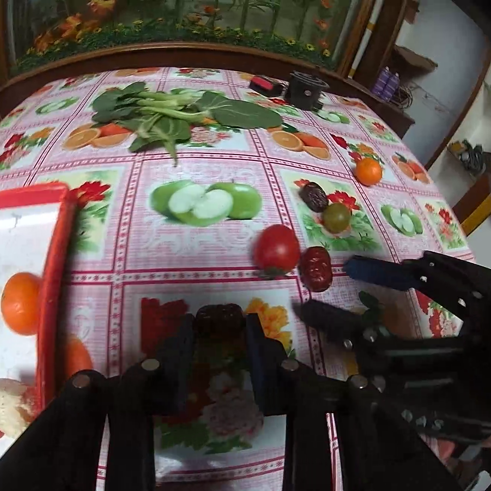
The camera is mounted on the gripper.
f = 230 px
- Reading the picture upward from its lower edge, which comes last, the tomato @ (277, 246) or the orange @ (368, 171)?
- the orange
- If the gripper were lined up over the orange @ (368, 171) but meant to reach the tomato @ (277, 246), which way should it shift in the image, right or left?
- left
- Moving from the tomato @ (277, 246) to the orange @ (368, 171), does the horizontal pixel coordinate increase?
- yes
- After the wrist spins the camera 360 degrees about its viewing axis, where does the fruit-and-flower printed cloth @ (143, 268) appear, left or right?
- left
